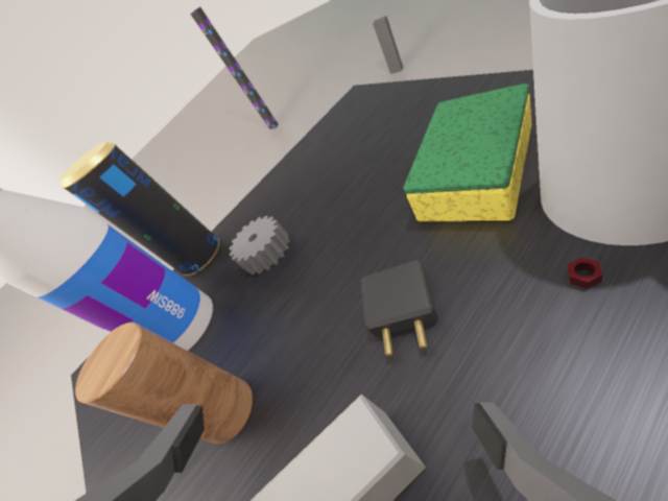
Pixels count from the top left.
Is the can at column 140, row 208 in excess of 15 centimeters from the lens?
Yes.
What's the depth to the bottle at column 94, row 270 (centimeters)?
About 21.3 centimeters.
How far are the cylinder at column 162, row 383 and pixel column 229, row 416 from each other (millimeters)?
About 51 millimeters.
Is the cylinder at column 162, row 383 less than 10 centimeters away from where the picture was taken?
No.
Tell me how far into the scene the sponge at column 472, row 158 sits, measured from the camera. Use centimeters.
About 20.6 centimeters.
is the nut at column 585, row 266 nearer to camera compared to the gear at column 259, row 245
Yes.
